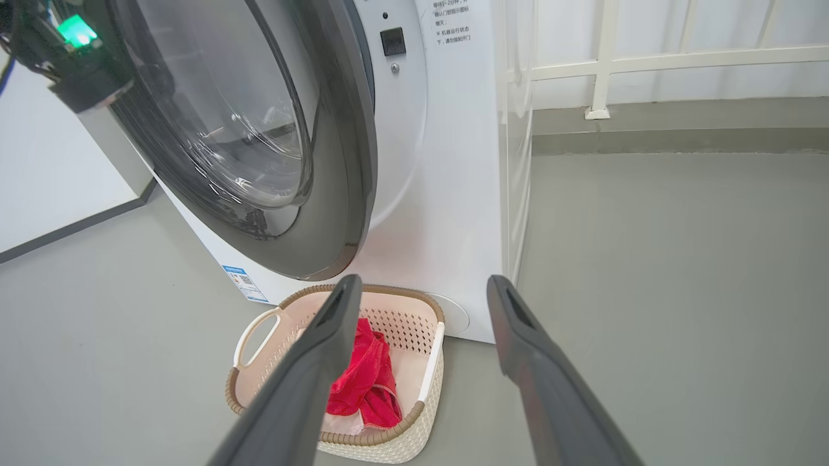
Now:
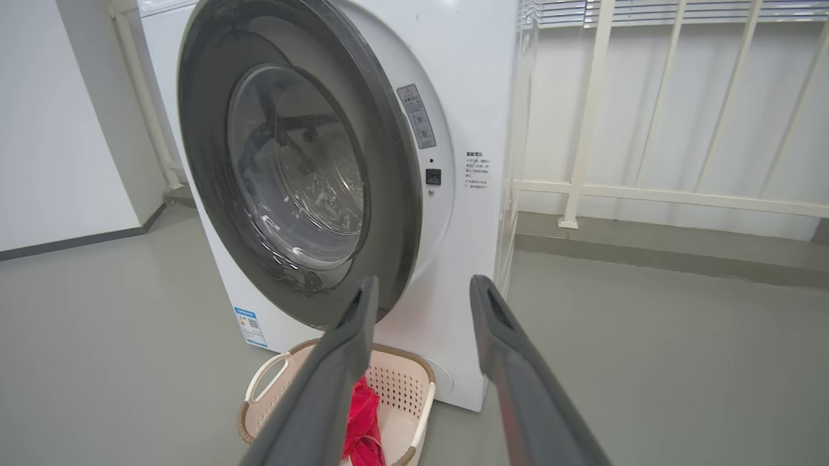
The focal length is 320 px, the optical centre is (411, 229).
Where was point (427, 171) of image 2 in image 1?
[383, 35]
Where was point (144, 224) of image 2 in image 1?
[141, 194]
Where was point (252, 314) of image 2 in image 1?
[242, 270]
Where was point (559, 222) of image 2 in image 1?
[587, 114]
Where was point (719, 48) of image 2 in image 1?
out of view
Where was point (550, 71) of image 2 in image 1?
out of view
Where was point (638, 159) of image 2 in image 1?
[683, 15]
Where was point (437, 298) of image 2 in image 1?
[431, 220]
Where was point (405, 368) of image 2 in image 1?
[411, 308]
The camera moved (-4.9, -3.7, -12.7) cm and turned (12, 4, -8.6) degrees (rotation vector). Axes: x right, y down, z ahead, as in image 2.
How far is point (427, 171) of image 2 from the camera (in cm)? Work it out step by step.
In image 1: (383, 35)
Lens distortion: small
With the camera's turn undone = (383, 35) rotated by (-12, -4, 8.6) degrees = (386, 113)
Shift in y = 113 - 171 = -58 px
Pixels from centre = 113 - 229 = -116 px
Depth = (focal length · move down - pixels from centre · move ahead) / shift = (320 · (-3.7) - (-116) · (-12.7)) / (-58) = (-1184 - 1473.2) / (-58) = -2657.2 / (-58) = 45.8 cm
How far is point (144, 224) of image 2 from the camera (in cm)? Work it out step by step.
In image 1: (141, 194)
Lens distortion: small
With the camera's turn undone = (141, 194) rotated by (-12, -4, 8.6) degrees = (109, 217)
Shift in x = 109 - 144 = -35 px
Pixels from centre = 109 - 411 = -302 px
Depth = (focal length · move right - pixels from centre · move ahead) / shift = (320 · (-4.9) - (-302) · (-12.7)) / (-35) = (-1568 - 3835.4) / (-35) = -5403.4 / (-35) = 154.4 cm
